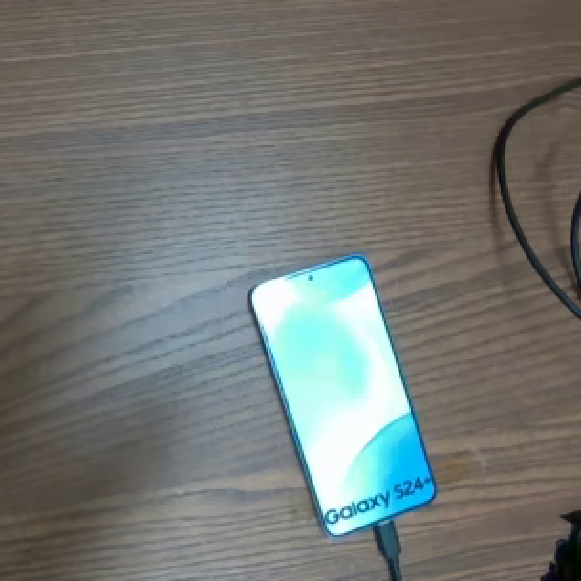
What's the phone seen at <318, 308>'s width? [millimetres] 74 mm
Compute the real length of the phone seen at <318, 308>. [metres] 0.16 m
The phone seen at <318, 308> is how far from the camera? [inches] 15 in
